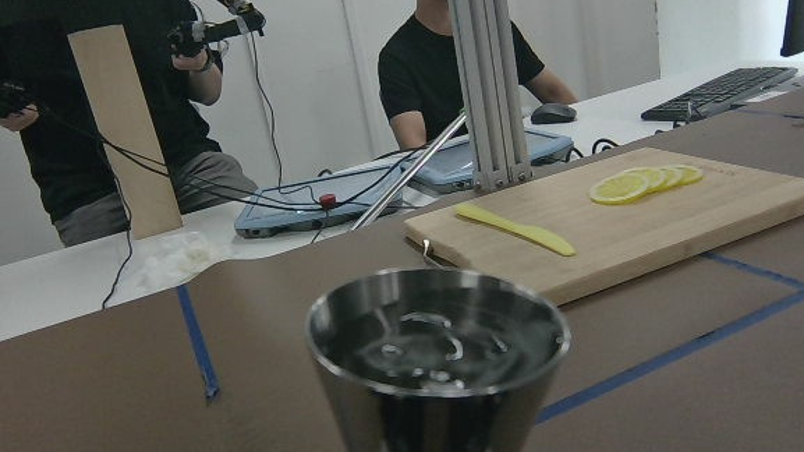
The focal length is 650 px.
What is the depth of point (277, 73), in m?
2.59
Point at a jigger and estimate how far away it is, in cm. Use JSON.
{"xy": [436, 360], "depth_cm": 13.8}
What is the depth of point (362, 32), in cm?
268.6
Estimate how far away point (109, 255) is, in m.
1.18
